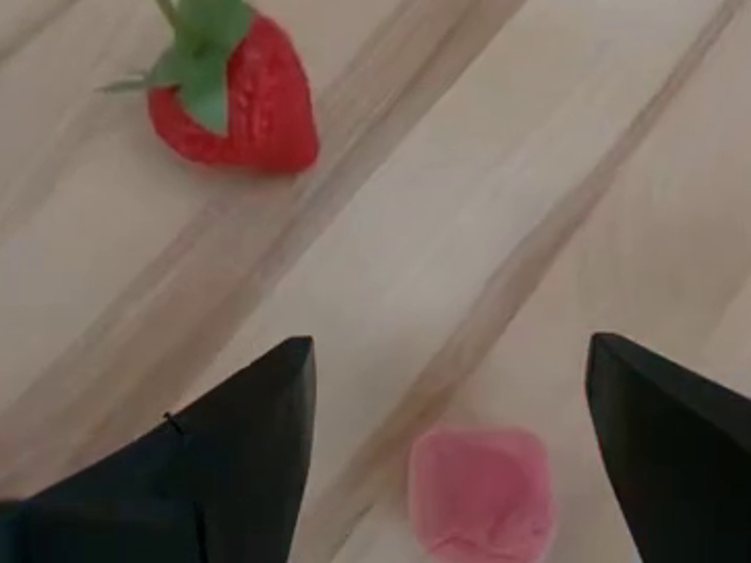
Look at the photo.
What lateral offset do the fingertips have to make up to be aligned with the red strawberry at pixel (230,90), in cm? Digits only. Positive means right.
-3.8
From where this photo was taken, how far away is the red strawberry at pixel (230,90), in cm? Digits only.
11.9
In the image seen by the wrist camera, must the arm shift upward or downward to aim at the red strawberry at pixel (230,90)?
up
